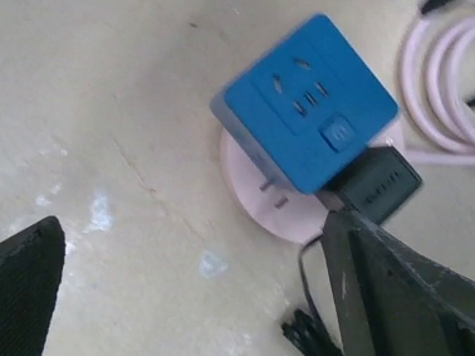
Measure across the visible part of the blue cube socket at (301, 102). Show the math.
Physical size ≈ 5.8 cm
Opposite edges: (263, 56), (349, 162)
Apparent size = √((349 - 263)² + (162 - 56)²) = 136 px
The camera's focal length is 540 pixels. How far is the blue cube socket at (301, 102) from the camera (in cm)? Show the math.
Depth = focal length × physical size / apparent size = 540 × 5.8 / 136 = 23.0 cm
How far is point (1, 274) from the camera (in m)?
0.103
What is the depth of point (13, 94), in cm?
29.9
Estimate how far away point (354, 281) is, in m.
0.122
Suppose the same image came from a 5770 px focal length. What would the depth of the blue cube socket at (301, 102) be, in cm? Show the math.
Depth = focal length × physical size / apparent size = 5770 × 5.8 / 136 = 246.1 cm
